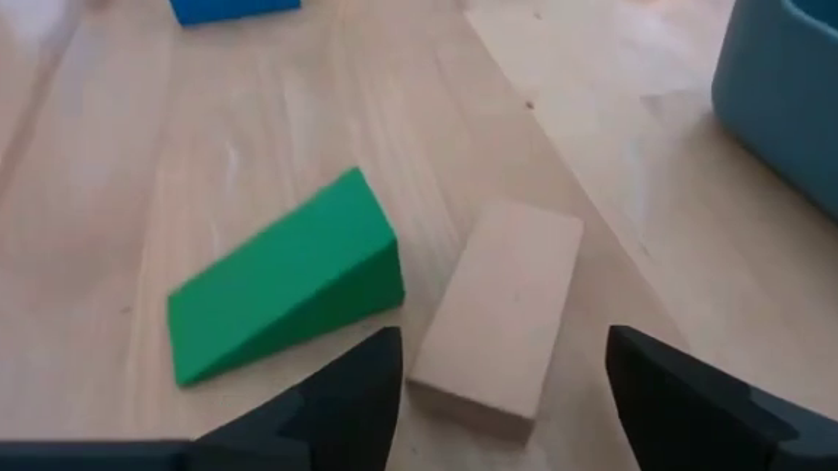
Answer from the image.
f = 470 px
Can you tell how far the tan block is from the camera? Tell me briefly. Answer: 111 millimeters, roughly.
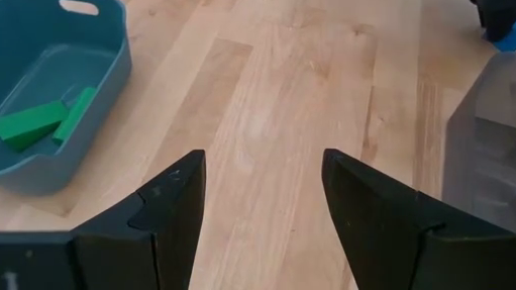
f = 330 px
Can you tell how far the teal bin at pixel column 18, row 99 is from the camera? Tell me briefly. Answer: 353 millimeters, roughly.
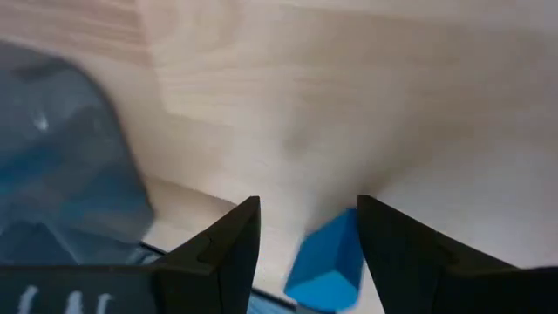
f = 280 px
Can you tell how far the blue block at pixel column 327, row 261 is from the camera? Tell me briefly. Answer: 102 millimeters, roughly.
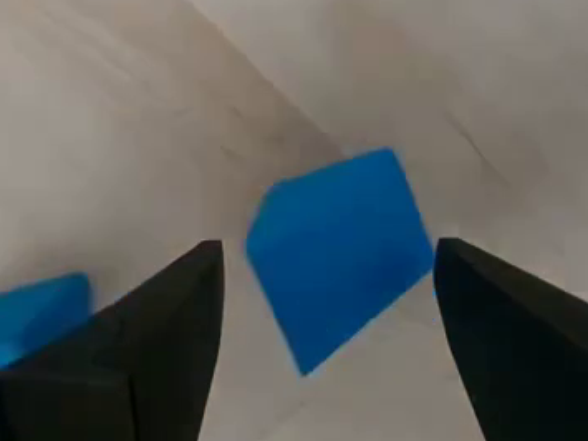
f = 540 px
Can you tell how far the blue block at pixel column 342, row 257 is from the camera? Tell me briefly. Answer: 104 millimeters, roughly.
